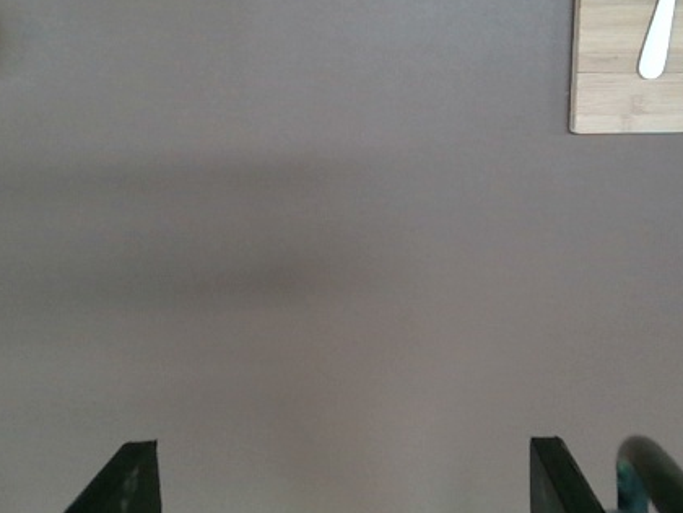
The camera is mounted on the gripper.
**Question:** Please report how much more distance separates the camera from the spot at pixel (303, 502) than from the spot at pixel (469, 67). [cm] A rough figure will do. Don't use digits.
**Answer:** Fourteen centimetres.

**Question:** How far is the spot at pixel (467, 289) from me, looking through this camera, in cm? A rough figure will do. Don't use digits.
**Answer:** Sixty-two centimetres.

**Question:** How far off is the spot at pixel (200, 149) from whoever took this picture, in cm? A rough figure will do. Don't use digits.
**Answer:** Fifty-nine centimetres.

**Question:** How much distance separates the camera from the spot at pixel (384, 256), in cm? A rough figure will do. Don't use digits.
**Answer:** Sixty-two centimetres.

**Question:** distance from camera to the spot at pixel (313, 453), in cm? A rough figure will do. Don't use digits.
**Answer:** Sixty-eight centimetres.

